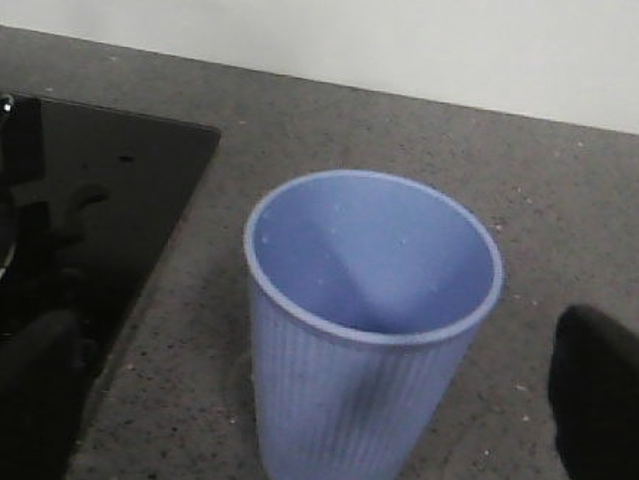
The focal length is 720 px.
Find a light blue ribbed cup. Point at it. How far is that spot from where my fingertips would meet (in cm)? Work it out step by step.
Where the fingertips would meet: at (337, 360), depth ≈ 11.7 cm
Light blue ribbed cup: at (376, 275), depth ≈ 27.4 cm
Forward = object depth − fingertip depth = 27.4 − 11.7 = 15.7 cm
Right of the fingertips ≈ 1.9 cm
Down from the fingertips ≈ 1.1 cm
Total distance = √(forward² + right² + down²) = √(15.7² + 1.9² + 1.1²) = 15.9 cm
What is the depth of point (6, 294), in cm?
33.3
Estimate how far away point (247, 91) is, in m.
0.520
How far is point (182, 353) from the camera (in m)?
0.323
